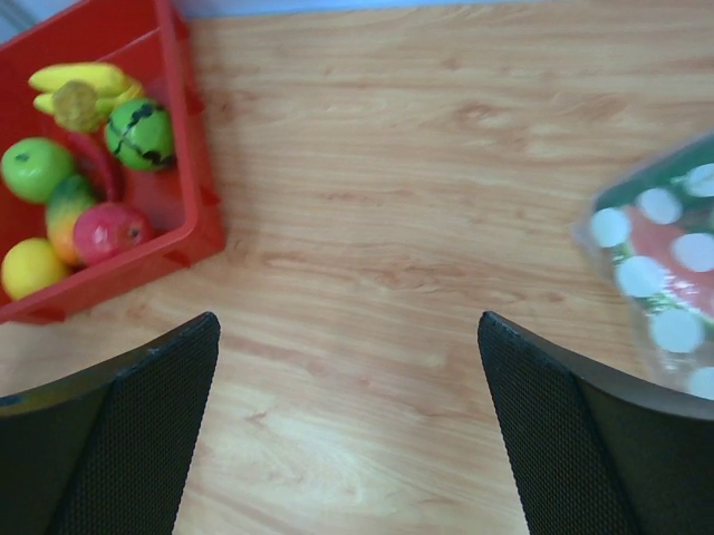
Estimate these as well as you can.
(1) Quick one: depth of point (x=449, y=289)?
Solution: Roughly 396 millimeters.
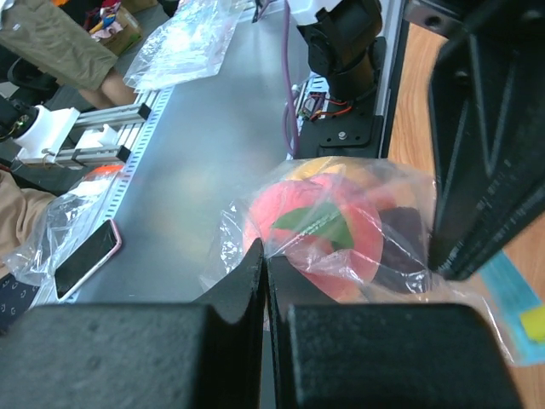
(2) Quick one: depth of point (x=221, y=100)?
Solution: Roughly 636 millimeters.
